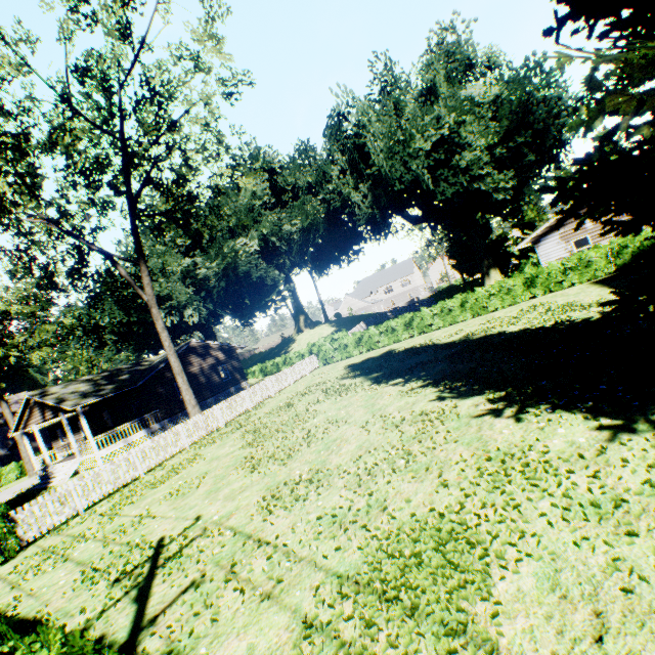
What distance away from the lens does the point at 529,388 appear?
8.31 meters

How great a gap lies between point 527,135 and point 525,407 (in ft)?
94.0

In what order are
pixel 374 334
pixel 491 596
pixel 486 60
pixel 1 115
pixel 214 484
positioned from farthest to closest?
pixel 486 60, pixel 374 334, pixel 1 115, pixel 214 484, pixel 491 596

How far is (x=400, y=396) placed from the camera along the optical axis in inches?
467

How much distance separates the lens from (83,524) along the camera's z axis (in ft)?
37.6

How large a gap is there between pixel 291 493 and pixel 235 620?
3.03 meters

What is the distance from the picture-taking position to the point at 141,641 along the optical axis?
4863mm

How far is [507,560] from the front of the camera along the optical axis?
387cm

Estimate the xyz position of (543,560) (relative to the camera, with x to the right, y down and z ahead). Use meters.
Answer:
(2.44, 2.63, 3.69)

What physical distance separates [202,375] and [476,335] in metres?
23.8

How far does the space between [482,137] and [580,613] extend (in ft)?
98.5

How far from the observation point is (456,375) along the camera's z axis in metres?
11.8

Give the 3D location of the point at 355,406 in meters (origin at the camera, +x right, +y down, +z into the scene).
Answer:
(1.10, 3.10, 12.80)

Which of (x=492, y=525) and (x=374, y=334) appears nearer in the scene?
(x=492, y=525)

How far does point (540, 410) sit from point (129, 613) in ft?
28.1

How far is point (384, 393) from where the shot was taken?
13.1m

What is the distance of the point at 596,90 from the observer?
461 cm

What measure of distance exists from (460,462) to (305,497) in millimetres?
3302

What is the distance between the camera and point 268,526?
6.64 metres

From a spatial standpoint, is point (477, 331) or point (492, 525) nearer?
point (492, 525)

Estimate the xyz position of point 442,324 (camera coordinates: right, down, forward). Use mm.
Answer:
(8564, -190, 24359)

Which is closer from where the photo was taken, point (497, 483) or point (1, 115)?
point (497, 483)

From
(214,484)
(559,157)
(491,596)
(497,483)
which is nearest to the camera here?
(491,596)
